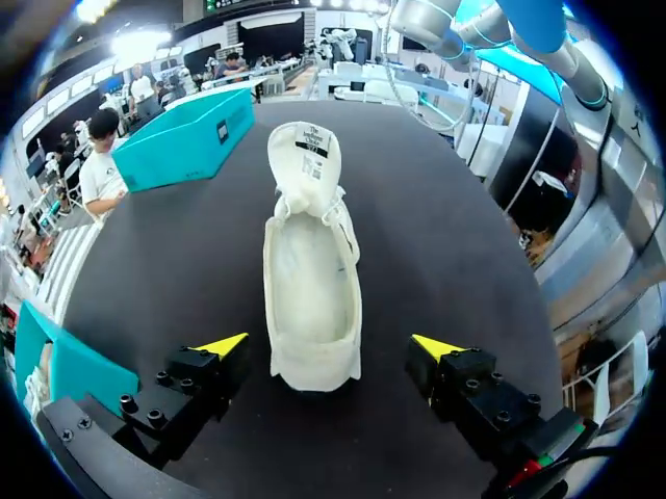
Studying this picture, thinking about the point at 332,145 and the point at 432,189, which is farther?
the point at 432,189

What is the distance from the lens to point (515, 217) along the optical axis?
1494 mm

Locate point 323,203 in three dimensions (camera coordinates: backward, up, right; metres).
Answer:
(-0.207, 0.049, -0.008)

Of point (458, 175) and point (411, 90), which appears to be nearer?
point (458, 175)

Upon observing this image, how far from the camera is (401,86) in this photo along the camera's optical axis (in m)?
1.291

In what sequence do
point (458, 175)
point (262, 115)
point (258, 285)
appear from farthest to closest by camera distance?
1. point (262, 115)
2. point (458, 175)
3. point (258, 285)

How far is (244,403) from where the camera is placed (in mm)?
180

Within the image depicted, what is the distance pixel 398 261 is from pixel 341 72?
6.819ft

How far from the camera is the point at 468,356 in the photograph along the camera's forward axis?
68mm

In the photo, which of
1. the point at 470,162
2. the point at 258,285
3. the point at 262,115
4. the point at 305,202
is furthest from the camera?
the point at 470,162

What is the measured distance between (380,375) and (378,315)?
0.072 metres

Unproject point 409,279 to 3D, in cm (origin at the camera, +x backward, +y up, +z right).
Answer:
(-27.9, -3.2, 10.4)

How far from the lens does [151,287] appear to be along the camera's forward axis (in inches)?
9.92

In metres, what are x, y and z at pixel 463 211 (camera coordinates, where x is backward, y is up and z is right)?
(-0.369, 0.084, 0.259)

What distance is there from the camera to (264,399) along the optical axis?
0.611ft

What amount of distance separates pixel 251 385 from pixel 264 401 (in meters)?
0.023

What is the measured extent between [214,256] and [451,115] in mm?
4652

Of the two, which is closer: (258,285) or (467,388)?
(467,388)

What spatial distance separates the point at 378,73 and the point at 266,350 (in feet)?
7.215

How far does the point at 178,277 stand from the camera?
26.7cm

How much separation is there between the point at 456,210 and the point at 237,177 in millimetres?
445

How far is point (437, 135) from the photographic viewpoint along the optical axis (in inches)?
24.18

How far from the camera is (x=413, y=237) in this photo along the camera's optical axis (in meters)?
0.323
